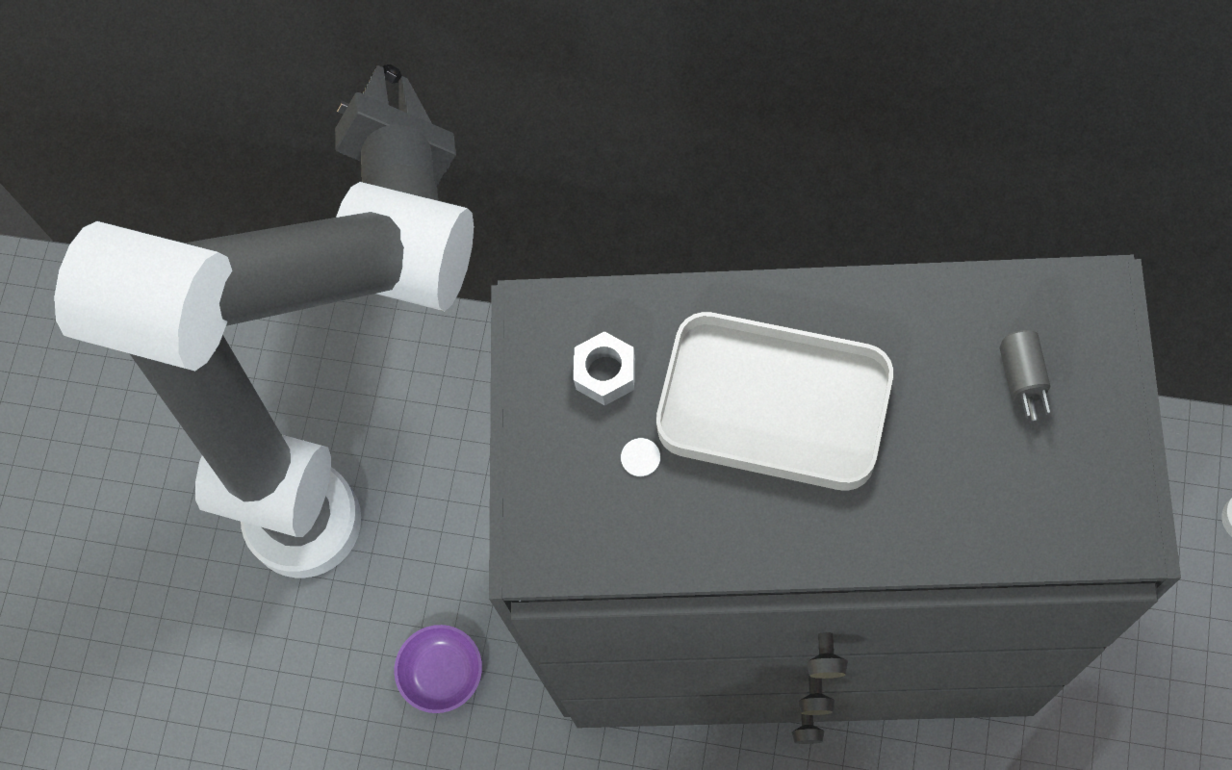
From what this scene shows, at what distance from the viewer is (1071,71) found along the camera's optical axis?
1.583m

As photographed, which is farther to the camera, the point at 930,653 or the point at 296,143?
the point at 296,143

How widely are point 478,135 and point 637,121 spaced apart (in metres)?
0.200

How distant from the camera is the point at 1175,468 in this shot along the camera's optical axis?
1.623 metres

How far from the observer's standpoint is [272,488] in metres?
1.466

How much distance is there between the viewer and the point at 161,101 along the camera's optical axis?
78.06 inches

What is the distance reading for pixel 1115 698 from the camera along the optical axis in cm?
155.7

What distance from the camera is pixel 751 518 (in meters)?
1.111

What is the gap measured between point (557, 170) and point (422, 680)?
646mm

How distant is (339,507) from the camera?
5.339ft

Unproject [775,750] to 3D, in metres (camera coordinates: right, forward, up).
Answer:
(0.143, 1.562, -0.329)

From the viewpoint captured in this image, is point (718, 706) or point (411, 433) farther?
point (411, 433)

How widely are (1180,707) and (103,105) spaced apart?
134.5cm

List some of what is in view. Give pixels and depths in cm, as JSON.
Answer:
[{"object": "bowl", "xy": [438, 669], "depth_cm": 160.2}, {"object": "charger", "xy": [1025, 371], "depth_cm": 109.7}]

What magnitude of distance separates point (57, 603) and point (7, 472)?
0.478 feet

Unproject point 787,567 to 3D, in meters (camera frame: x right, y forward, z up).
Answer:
(0.109, 1.099, -0.115)

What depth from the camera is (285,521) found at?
58.27 inches

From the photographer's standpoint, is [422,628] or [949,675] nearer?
[949,675]
